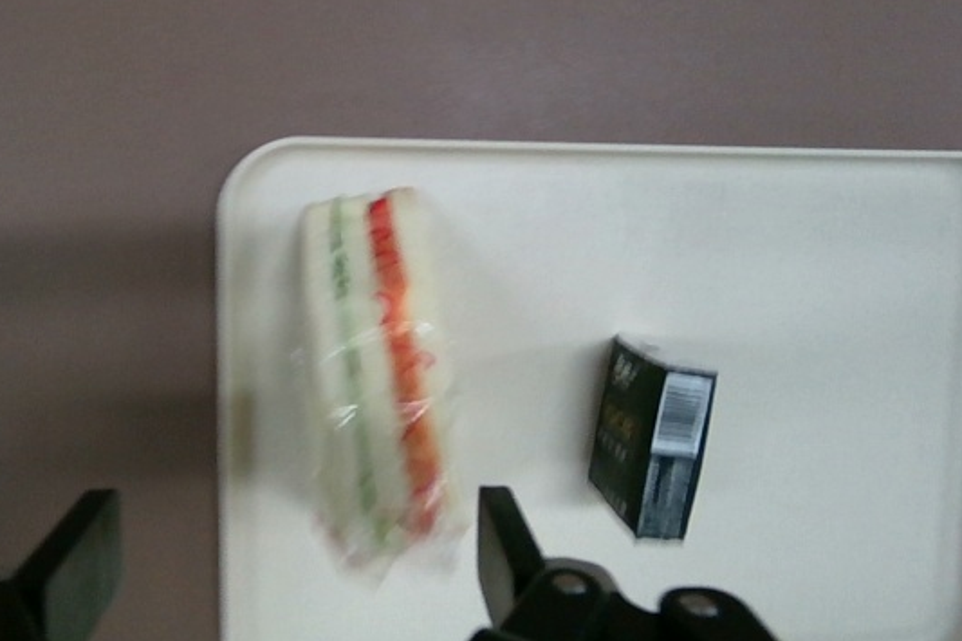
Straight-line distance, the tray near (823, 251) to the small dark box near (650, 436): 137 mm.
In real life, the small dark box near (650, 436) is about 73 mm long.
Of the small dark box near (650, 436) and the sandwich near (378, 378), the one farther from the camera is the small dark box.
